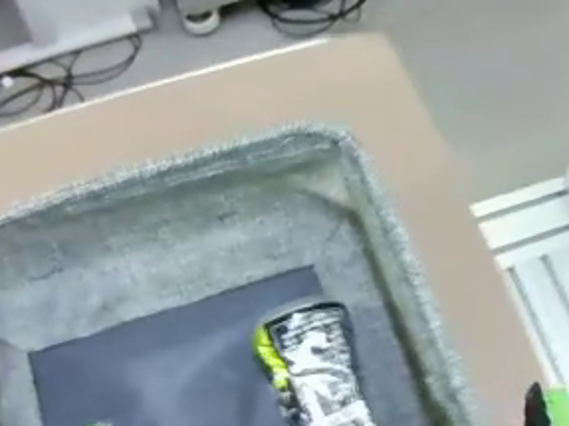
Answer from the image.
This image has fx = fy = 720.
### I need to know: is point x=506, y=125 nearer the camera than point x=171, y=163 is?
no

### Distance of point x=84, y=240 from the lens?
around 0.363 m

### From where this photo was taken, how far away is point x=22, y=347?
around 0.363 m

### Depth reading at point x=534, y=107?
around 1.519 m

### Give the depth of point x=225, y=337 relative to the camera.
around 0.368 m

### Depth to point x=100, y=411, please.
around 0.350 m

